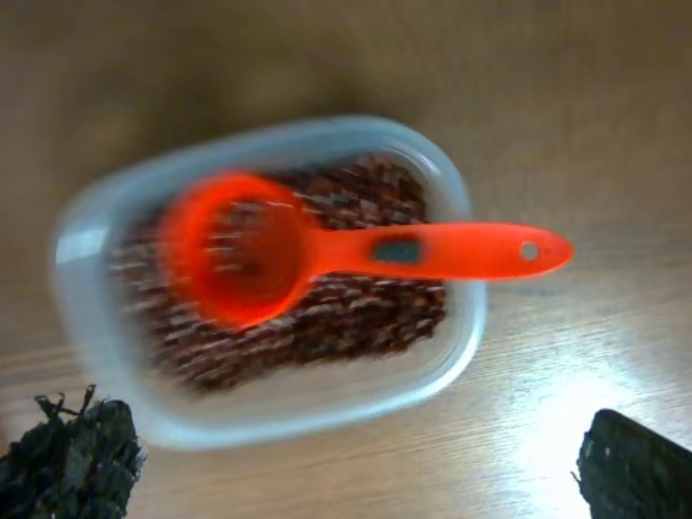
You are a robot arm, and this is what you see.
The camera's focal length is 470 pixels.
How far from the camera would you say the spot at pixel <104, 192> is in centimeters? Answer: 17.6
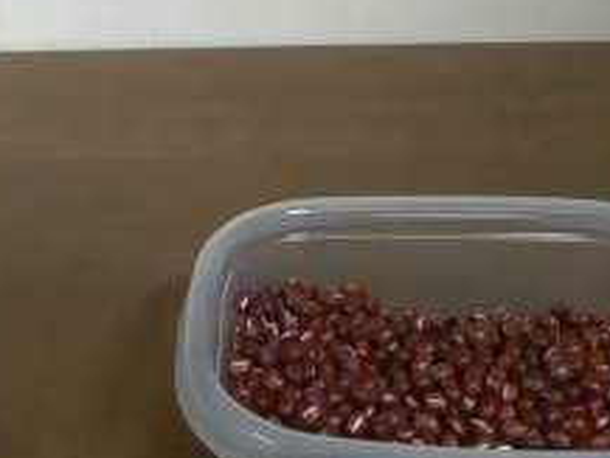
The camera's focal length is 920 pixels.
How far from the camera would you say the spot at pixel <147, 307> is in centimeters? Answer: 37.5
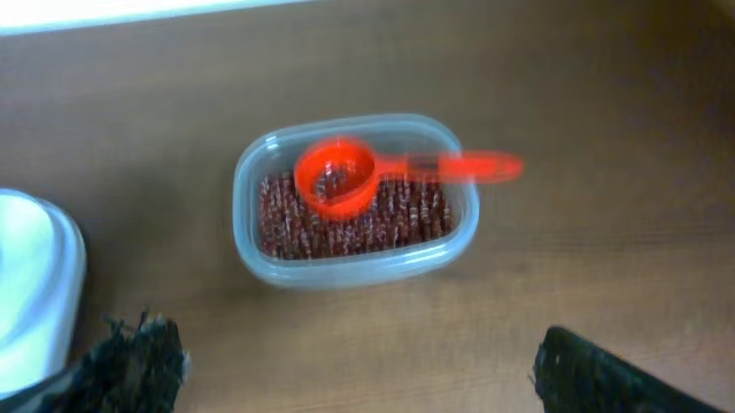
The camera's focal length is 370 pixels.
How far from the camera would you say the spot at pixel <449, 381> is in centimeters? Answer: 25.6
